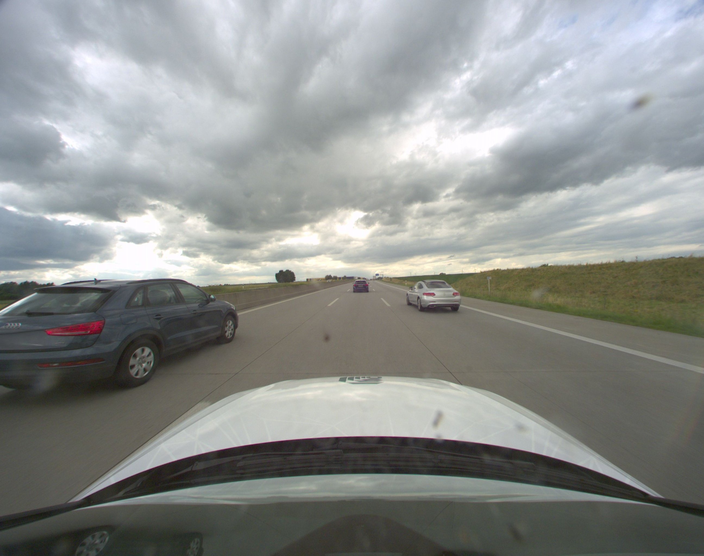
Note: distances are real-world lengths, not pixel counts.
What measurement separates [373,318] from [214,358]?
603 cm

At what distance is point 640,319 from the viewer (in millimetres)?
8171

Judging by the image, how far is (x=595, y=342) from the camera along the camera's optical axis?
6.01 meters

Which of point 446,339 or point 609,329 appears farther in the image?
point 609,329

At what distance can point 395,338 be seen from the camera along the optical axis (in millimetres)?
6644

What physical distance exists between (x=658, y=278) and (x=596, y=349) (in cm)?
3133

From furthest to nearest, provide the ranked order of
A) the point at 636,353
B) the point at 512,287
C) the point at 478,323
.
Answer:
the point at 512,287, the point at 478,323, the point at 636,353

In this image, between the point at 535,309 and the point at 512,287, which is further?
the point at 512,287

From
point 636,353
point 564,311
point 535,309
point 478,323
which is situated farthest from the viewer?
point 535,309

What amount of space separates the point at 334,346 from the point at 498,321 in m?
6.10

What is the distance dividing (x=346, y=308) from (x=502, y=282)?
149 ft

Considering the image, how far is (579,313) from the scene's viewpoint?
1012cm

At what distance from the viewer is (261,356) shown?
527 cm

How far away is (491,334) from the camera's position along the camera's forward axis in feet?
22.7

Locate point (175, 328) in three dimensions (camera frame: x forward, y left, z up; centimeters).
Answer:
(456, 314, -90)

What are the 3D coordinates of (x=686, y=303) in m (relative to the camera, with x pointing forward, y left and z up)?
(19.52, -24.41, -1.98)

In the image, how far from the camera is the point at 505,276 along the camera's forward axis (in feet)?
171

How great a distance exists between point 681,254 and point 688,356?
1439 inches

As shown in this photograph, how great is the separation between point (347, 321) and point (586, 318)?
8.40m

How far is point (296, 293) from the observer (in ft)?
83.3

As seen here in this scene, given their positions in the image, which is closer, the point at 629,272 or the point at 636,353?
the point at 636,353

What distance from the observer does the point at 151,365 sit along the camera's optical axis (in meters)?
4.04

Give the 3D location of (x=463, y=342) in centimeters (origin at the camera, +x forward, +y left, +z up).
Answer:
(612, -247, -152)
